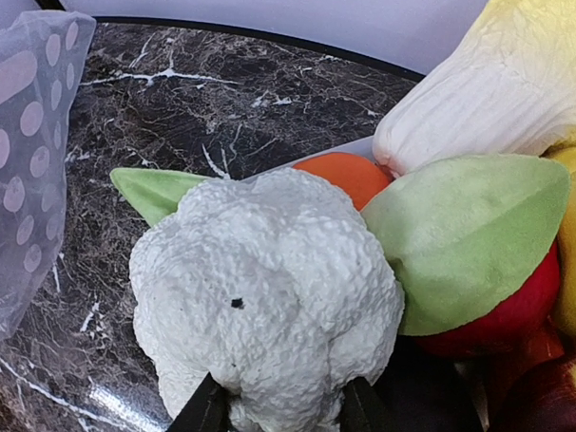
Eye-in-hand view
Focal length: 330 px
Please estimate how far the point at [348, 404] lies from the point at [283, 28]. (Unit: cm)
Best guess: 43.2 cm.
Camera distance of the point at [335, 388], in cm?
The point at [335, 388] sits about 8.0 cm away.
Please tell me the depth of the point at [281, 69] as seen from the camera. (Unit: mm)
355 mm or so.
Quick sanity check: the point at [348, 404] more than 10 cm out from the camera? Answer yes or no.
no
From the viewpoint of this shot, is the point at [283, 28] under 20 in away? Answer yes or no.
yes
